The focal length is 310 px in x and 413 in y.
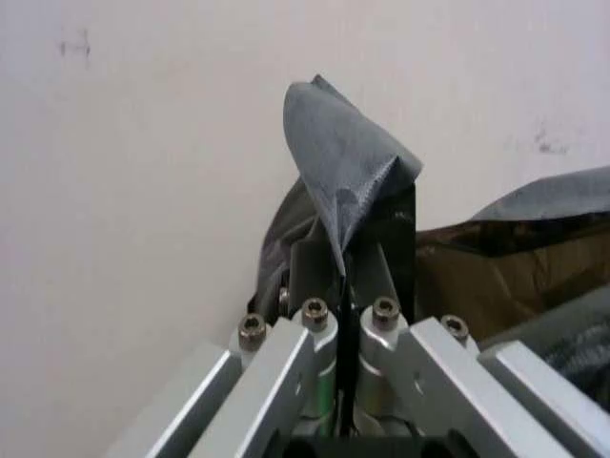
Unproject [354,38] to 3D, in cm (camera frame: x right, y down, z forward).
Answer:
(7.3, -21.1, 45.4)

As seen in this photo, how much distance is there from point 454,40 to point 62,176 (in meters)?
0.596

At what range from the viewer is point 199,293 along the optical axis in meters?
0.381

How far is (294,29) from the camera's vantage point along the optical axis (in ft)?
1.357

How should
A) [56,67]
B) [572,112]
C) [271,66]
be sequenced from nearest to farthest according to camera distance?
[56,67] < [271,66] < [572,112]

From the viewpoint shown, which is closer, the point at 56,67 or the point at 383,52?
the point at 56,67

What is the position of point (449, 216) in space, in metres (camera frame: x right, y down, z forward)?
(0.263, -0.020, 0.560)

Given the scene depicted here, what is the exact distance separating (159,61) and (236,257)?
0.192m

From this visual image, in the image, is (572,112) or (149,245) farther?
(572,112)

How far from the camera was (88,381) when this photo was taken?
0.335 meters

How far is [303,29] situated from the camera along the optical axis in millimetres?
419

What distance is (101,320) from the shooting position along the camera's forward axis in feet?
1.106

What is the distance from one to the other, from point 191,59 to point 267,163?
0.420 feet

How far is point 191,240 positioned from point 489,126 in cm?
56.7

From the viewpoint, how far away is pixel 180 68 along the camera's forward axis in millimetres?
356

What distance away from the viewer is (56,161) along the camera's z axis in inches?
12.23

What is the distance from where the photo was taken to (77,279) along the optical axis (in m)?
0.325

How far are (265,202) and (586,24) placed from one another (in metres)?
0.835

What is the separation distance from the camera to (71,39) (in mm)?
310

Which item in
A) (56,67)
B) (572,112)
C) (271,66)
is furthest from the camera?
(572,112)

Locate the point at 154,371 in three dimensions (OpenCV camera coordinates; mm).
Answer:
(-177, 125, 364)

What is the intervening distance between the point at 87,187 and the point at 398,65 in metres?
0.447
